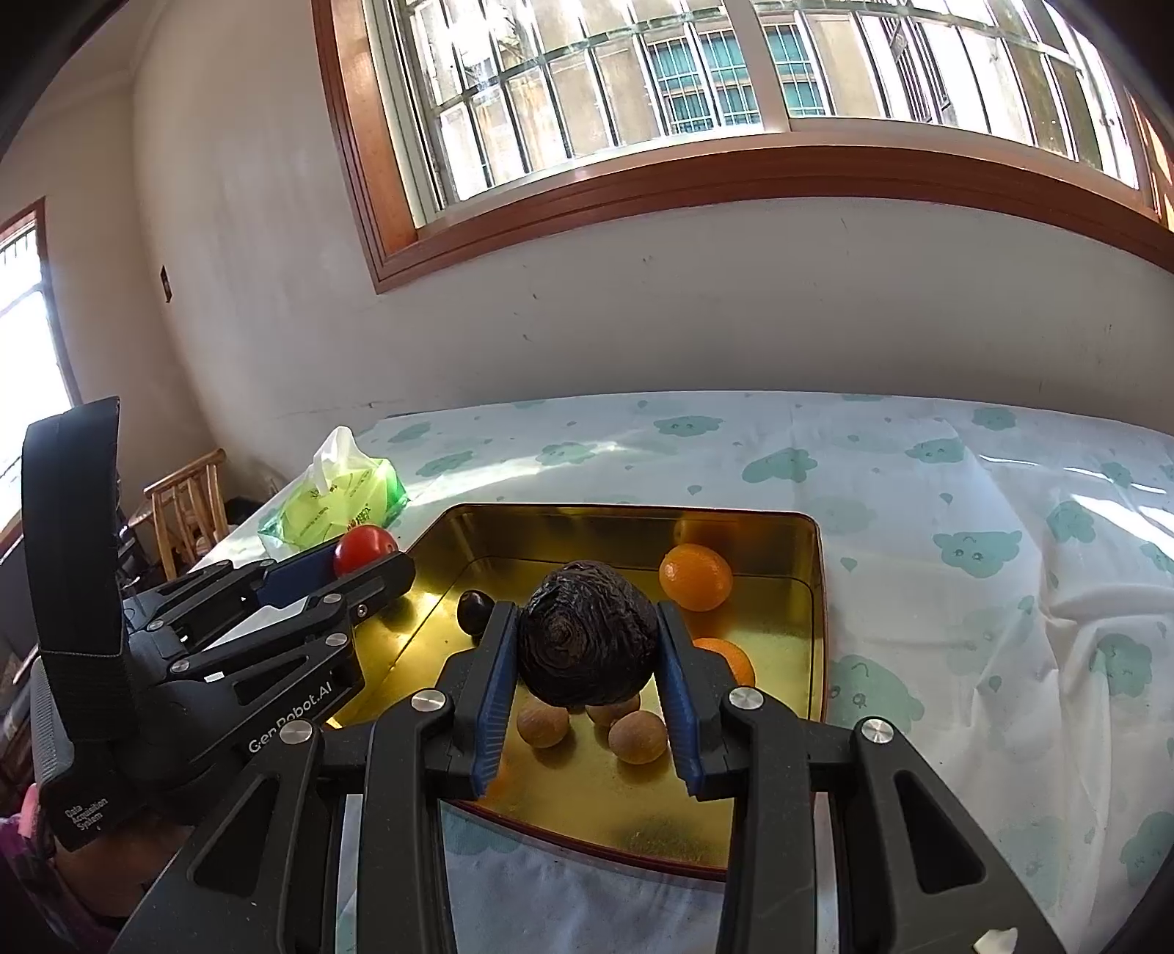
What is the depth value of the wrinkled dark fruit at x=588, y=630, in millimeters?
103 millimeters.

Jaw opening for the wrinkled dark fruit at x=588, y=630, in millimeters?
35 millimeters.

How far is the orange at x=695, y=577 away from the wrinkled dark fruit at x=588, y=630, in millimeters?
138 millimeters.

From this vantage point, how far off is the orange at x=695, y=577, in millimeters?
229 millimeters.

